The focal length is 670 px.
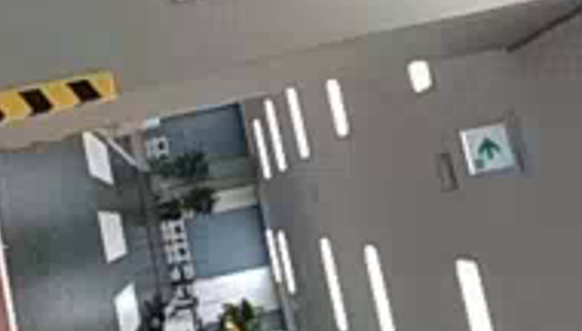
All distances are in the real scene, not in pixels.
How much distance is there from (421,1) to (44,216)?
2864 millimetres

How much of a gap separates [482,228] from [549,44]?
1485 mm

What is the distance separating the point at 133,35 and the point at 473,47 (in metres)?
1.627

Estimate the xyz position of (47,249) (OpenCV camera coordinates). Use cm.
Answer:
(-158.8, 55.4, 415.3)

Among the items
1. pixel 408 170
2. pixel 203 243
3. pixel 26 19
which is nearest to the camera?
pixel 26 19

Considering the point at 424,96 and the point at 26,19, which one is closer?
the point at 26,19

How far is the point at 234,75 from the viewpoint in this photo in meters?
2.677

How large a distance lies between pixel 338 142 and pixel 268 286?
2.372m

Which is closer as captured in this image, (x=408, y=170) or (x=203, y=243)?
(x=408, y=170)

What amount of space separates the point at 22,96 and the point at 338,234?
16.913 ft

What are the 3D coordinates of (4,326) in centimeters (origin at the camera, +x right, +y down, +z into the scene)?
(-137.6, 78.0, 302.9)

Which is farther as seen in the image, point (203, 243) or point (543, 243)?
point (203, 243)

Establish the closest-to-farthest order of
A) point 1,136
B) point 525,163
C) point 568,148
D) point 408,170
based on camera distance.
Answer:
point 1,136 → point 568,148 → point 525,163 → point 408,170

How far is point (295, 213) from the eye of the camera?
7.982 meters

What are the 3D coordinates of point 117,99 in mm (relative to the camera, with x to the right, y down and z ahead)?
(-687, -261, 2559)

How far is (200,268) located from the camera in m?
8.204

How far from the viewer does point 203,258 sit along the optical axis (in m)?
8.221

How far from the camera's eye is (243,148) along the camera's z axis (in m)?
8.460

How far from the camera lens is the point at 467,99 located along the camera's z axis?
4.097 m

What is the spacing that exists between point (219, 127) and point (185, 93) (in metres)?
5.678

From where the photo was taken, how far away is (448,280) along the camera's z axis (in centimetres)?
507.8

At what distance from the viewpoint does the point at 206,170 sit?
836.5 cm

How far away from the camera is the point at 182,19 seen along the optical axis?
8.158 feet
